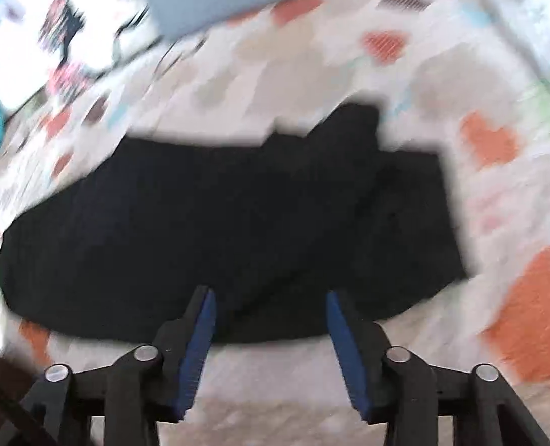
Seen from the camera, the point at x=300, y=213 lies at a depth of 21.2 cm.
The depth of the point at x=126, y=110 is 43.3 cm.
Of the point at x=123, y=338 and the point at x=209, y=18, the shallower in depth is the point at x=123, y=338.
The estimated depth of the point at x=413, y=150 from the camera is 20.1 cm.
